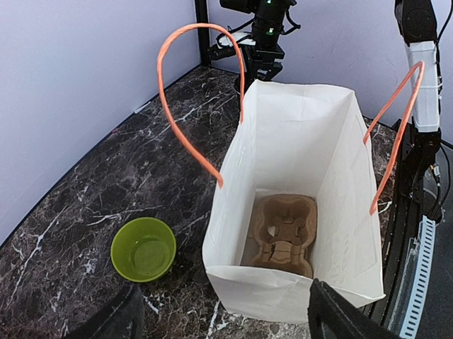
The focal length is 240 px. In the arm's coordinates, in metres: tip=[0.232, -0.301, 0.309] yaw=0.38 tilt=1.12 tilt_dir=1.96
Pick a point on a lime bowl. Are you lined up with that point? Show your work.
Lime bowl: pixel (144, 245)
Spot straight below the gripper: (230, 329)
Offset right in the picture ≈ -0.149 m
Offset up in the picture ≈ 0.140 m
Picture right, in the arm's axes = (cos(yaw), sin(yaw)) = (cos(0.38), sin(0.38)) = (0.929, 0.371)
Picture up, in the arm's axes = (-sin(yaw), cos(yaw)) = (-0.371, 0.929)
Move = offset right × picture right + offset up × picture up = -0.149 × (0.929, 0.371) + 0.140 × (-0.371, 0.929) = (-0.190, 0.075) m
Goal = tip + move = (0.232, -0.301) + (-0.190, 0.075) = (0.042, -0.226) m
Distance to move = √((-0.190)² + 0.075²) = 0.204 m
Lined up (within 0.02 m)? 0.204 ≥ 0.02, so no
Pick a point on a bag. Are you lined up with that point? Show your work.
Bag: pixel (299, 144)
Spot straight below the gripper: (230, 329)
Offset right in the picture ≈ 0.099 m
Offset up in the picture ≈ 0.208 m
Picture right, in the arm's axes = (cos(yaw), sin(yaw)) = (cos(0.38), sin(0.38)) = (0.929, 0.371)
Picture up, in the arm's axes = (-sin(yaw), cos(yaw)) = (-0.371, 0.929)
Move = offset right × picture right + offset up × picture up = 0.099 × (0.929, 0.371) + 0.208 × (-0.371, 0.929) = (0.015, 0.230) m
Goal = tip + move = (0.232, -0.301) + (0.015, 0.230) = (0.247, -0.071) m
Distance to move = √(0.015² + 0.230²) = 0.230 m
Lined up (within 0.02 m)? 0.230 ≥ 0.02, so no
